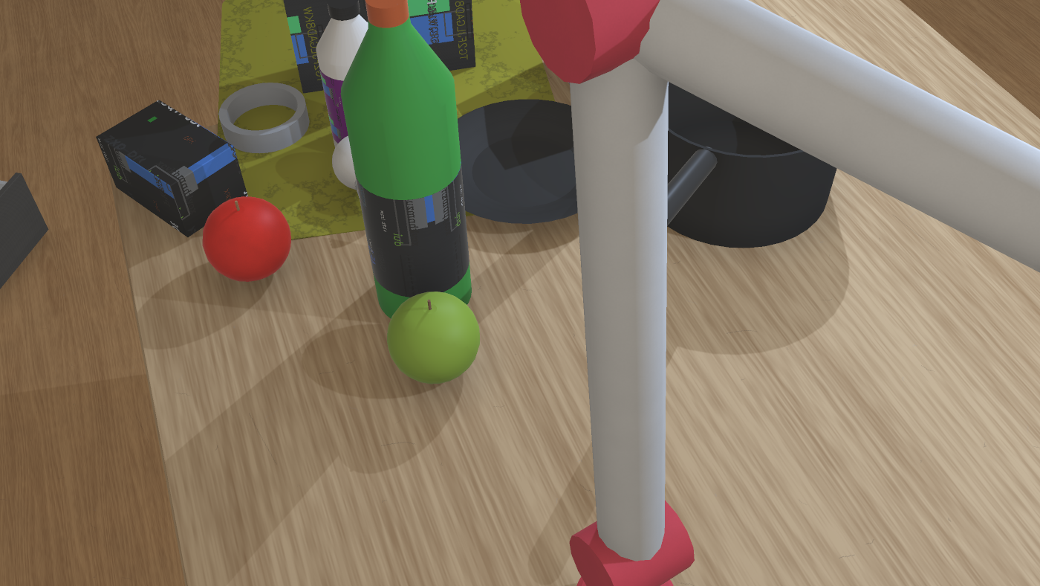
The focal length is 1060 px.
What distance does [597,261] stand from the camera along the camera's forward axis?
1.653ft

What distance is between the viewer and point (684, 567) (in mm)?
680

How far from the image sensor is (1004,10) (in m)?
2.570

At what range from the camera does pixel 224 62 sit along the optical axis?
1246 millimetres

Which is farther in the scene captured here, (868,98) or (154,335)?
(154,335)

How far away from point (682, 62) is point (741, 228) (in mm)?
599

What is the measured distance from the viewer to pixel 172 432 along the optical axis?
0.885 meters

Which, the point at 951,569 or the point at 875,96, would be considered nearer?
the point at 875,96

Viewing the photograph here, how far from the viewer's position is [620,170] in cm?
46.4

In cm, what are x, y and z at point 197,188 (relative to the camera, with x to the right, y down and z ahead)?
(-31.2, -10.1, 102.2)

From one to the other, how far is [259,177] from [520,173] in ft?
0.893

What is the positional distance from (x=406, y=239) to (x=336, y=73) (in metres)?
0.250

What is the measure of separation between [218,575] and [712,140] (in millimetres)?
657

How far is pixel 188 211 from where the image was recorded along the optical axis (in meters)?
1.027

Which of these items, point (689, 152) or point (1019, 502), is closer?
point (1019, 502)

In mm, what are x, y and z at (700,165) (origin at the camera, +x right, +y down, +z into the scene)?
(157, -111, 920)

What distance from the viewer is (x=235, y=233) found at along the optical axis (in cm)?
94.8

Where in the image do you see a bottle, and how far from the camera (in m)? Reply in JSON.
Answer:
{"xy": [406, 160], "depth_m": 0.815}
